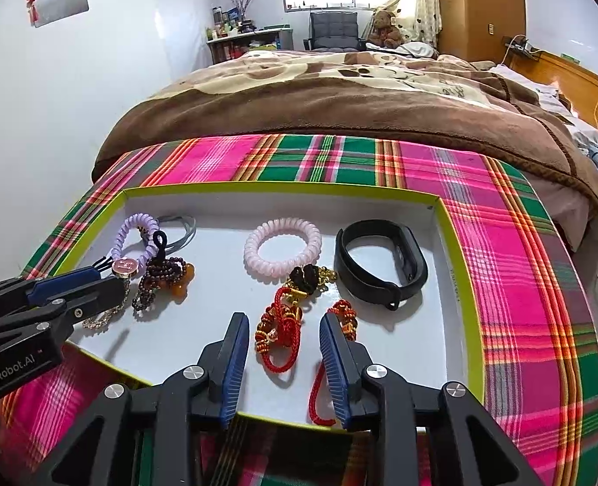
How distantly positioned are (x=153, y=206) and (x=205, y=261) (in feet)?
0.295

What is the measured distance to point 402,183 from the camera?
9.38 inches

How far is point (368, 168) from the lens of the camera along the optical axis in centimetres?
25.9

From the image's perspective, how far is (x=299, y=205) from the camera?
0.650ft

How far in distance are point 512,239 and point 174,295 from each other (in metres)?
0.273

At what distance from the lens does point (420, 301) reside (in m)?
0.150

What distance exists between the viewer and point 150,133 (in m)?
0.625

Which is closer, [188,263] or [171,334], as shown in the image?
[171,334]

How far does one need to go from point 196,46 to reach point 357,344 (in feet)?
8.774

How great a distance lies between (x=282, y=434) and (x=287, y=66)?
41.28 inches

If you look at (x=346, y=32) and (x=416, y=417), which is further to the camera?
(x=346, y=32)

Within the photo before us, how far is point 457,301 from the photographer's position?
0.129 metres

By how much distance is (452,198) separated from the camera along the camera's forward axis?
22.0 centimetres

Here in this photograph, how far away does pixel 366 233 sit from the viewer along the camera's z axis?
0.184 m

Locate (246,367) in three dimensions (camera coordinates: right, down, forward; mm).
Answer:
(-27, 66, 130)

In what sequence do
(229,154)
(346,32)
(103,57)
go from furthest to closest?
1. (346,32)
2. (103,57)
3. (229,154)

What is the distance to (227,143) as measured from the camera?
1.077 ft

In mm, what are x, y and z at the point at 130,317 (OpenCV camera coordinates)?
(-115, 51, 153)

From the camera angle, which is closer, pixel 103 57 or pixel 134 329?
pixel 134 329

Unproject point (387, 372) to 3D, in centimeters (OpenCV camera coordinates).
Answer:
(3.0, 4.2, 7.7)

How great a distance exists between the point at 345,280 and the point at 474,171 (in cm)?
22.4

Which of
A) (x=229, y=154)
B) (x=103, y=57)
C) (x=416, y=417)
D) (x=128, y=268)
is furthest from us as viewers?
(x=103, y=57)

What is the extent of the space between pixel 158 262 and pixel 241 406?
0.103m
